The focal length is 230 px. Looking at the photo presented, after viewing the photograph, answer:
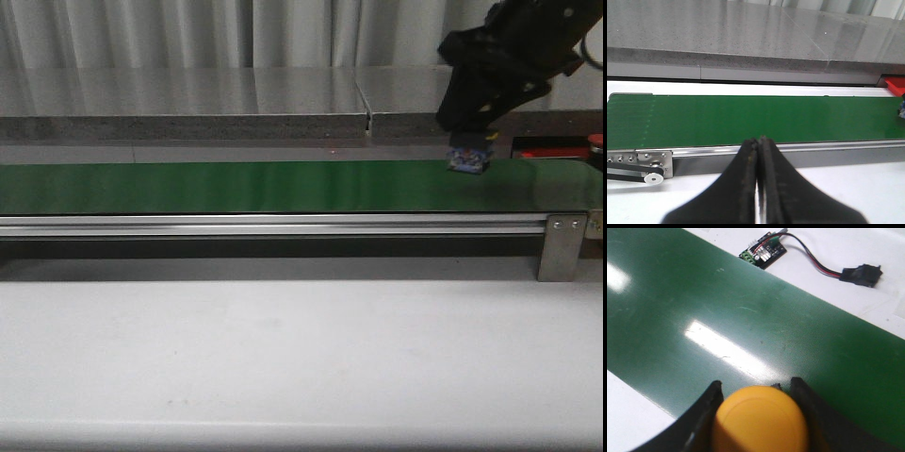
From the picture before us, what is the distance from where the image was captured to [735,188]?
2.78 inches

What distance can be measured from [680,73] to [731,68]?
5.65 inches

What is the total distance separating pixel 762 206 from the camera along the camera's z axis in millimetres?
94

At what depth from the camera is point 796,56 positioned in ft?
2.215

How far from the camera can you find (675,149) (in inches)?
14.55

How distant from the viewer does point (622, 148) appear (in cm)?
35.2

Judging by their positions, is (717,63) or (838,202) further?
(717,63)

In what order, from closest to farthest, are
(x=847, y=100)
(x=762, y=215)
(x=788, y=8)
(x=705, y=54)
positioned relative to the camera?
1. (x=762, y=215)
2. (x=847, y=100)
3. (x=705, y=54)
4. (x=788, y=8)

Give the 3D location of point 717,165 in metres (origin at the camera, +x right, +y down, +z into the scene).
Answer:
(-0.075, 0.122, 0.441)

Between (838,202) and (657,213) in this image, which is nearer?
(838,202)

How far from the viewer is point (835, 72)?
2.353 ft

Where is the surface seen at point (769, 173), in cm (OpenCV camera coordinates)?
(0.5, 2.5, 8.1)

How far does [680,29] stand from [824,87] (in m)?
0.494

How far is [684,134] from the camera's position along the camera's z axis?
395 mm

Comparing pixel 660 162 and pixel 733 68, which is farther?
pixel 733 68

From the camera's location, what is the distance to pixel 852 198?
1.376 ft

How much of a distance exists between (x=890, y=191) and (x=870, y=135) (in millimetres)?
111

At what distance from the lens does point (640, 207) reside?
0.355 meters

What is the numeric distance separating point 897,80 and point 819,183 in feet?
1.799

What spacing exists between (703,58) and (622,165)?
35.4 centimetres

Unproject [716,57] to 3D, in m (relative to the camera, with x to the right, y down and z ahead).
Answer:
(-0.108, -0.120, 0.623)

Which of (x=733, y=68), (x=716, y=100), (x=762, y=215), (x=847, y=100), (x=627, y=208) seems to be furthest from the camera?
(x=733, y=68)

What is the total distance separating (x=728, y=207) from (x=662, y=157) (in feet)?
1.138
